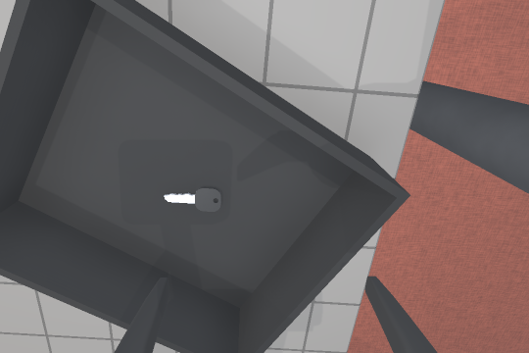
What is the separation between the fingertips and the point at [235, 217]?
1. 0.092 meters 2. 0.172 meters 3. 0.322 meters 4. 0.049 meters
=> 1
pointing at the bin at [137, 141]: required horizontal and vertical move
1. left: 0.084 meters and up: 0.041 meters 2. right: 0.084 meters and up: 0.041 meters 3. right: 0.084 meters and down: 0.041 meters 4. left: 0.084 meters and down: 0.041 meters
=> 1
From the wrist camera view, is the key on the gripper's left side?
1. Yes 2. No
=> 1
